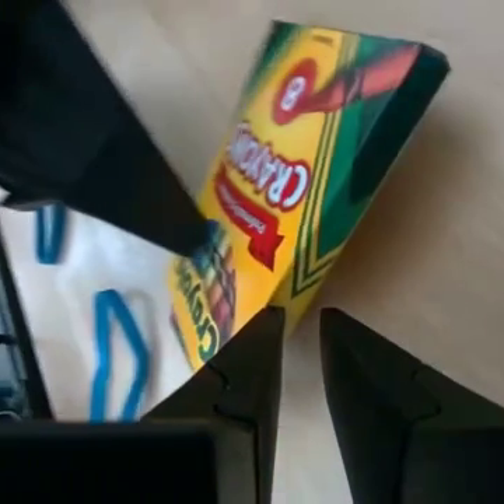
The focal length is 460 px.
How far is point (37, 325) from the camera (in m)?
0.264
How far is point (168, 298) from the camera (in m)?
0.183
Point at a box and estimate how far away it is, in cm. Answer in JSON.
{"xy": [342, 86], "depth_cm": 11.2}
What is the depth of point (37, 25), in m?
0.107
